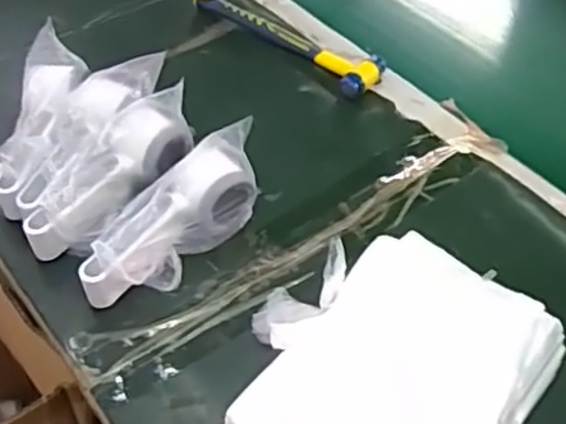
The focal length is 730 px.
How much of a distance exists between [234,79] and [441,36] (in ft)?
7.261

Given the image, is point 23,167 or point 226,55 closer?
point 23,167

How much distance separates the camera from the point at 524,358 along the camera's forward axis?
0.510 m

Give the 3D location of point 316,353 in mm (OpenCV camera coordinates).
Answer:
(23, 98, 505)

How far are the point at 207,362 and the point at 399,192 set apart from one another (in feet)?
0.774

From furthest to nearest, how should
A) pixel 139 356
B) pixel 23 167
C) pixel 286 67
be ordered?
pixel 286 67 > pixel 23 167 > pixel 139 356

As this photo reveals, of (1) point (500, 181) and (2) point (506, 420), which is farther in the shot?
(1) point (500, 181)

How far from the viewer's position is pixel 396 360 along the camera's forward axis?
1.675 feet

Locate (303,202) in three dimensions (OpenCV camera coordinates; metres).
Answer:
(0.019, -0.009, 0.665)

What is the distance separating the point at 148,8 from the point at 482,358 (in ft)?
1.900

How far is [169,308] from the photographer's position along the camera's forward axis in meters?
0.582

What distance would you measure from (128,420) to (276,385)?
11.7 centimetres

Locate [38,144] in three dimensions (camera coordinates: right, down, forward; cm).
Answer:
(-20.8, -5.7, 61.8)

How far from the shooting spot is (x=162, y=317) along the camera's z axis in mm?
576

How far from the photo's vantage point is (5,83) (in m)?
0.753

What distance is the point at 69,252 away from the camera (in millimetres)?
613

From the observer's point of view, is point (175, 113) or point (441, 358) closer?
point (441, 358)

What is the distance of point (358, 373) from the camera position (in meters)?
0.503

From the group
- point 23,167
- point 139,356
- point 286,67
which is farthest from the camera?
point 286,67

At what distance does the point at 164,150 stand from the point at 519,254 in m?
0.315

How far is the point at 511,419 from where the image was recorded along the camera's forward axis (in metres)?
0.492

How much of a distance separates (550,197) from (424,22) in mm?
2272

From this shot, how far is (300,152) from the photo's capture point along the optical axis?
0.709 metres
